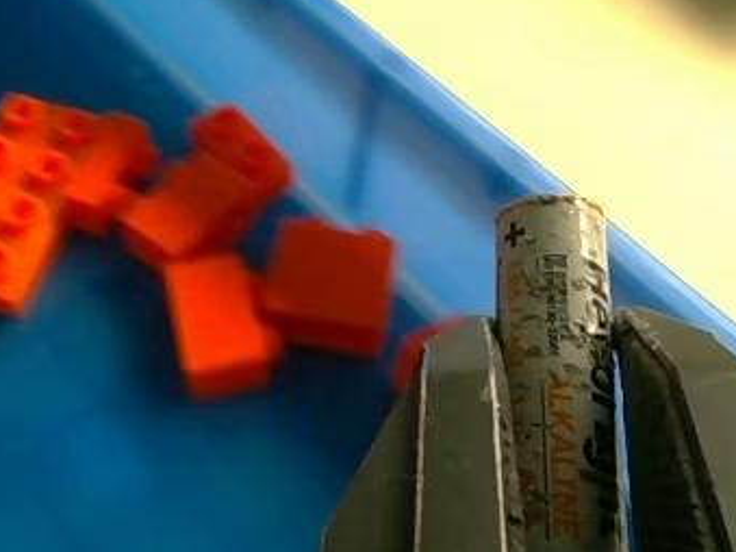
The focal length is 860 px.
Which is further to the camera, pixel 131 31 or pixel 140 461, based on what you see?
pixel 131 31

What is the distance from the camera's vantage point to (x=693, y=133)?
0.946 ft

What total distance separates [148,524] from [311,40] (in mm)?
118

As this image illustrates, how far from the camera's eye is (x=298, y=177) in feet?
0.790

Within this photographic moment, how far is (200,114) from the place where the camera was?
9.74 inches

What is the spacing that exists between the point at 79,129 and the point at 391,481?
0.634 feet

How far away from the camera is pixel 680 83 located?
30.1cm

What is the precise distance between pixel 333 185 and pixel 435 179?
42 millimetres

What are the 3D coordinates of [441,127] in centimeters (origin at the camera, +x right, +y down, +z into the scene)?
(1.7, -3.3, 19.0)

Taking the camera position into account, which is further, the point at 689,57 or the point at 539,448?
the point at 689,57

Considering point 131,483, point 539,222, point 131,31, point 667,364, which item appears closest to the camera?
point 667,364

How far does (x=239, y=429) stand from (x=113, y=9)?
14.5 centimetres

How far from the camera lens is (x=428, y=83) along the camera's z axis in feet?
0.638

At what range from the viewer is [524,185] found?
17.9 centimetres

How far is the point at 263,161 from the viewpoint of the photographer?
23.1 centimetres

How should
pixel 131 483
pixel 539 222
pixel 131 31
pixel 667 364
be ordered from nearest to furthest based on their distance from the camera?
pixel 667 364
pixel 539 222
pixel 131 483
pixel 131 31

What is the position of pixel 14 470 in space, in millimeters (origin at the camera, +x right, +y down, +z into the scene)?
(-78, 43, 197)

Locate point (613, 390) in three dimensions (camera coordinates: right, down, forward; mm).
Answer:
(27, 12, 93)

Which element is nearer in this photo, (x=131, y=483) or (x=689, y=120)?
(x=131, y=483)

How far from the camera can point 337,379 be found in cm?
21.2

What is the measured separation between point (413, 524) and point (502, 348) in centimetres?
3.5

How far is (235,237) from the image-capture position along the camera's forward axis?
230mm

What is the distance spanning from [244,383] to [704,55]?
0.700 ft
